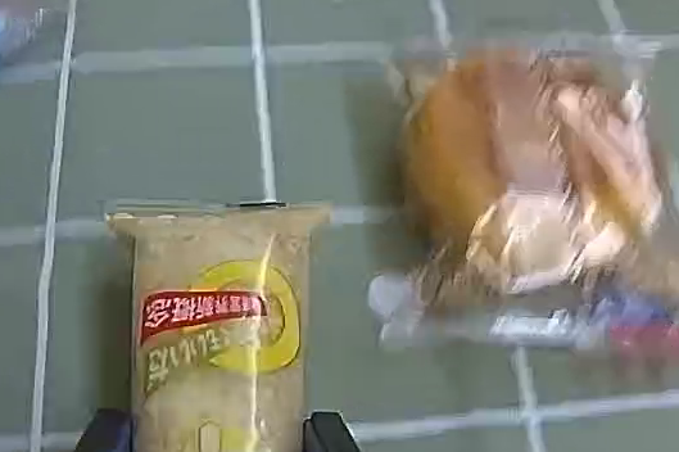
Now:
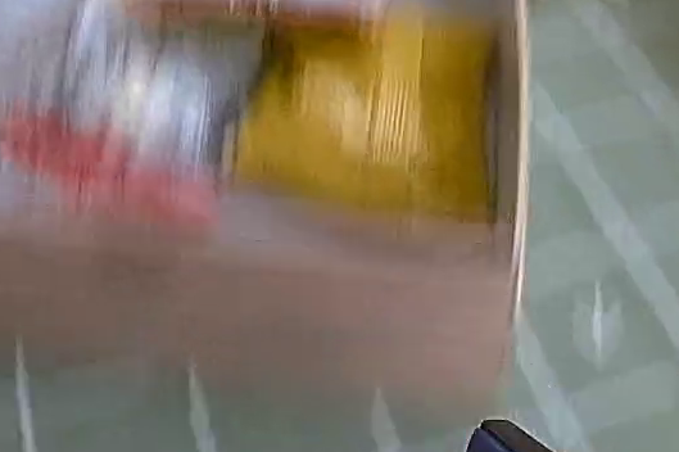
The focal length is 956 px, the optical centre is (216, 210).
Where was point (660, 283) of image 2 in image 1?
out of view
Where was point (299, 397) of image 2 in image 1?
out of view
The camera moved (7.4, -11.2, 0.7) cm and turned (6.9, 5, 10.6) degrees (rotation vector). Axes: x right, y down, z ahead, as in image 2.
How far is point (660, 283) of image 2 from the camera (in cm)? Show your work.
In image 1: out of view, so can't triangulate
Estimated depth ~ 26.2 cm
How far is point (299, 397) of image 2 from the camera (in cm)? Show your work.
In image 1: out of view, so can't triangulate
Estimated depth ~ 25.3 cm
